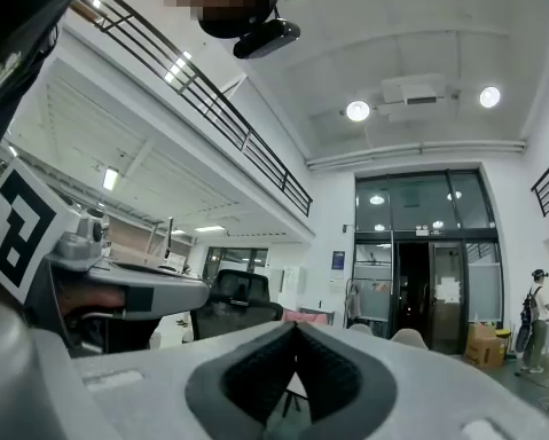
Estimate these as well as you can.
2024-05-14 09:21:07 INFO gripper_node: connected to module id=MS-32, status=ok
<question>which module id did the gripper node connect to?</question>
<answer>It connected to module MS-32.</answer>
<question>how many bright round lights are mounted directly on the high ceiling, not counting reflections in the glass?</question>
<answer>There are two round lights on the high ceiling.</answer>
<question>Which is the closer of the two, point (370, 228) or point (243, 81)? Tell me briefly.</question>
<answer>It's point (243, 81).</answer>
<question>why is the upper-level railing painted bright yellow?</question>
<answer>It isn't yellow, the upper-level railing is black.</answer>
<question>Does the camera see the spot seen at (230, 299) from a shorter distance than point (263, 238)?</question>
<answer>yep</answer>
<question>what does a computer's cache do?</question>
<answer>It keeps recently or often used data somewhere quick to reach, so it doesn't have to be fetched again from slower storage.</answer>
<question>Give the depth of point (221, 115) relative to the camera. Tell me briefly.</question>
<answer>Roughly 2.87 meters.</answer>
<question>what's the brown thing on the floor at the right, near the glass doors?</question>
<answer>It's a cardboard box, or a small stack of them.</answer>
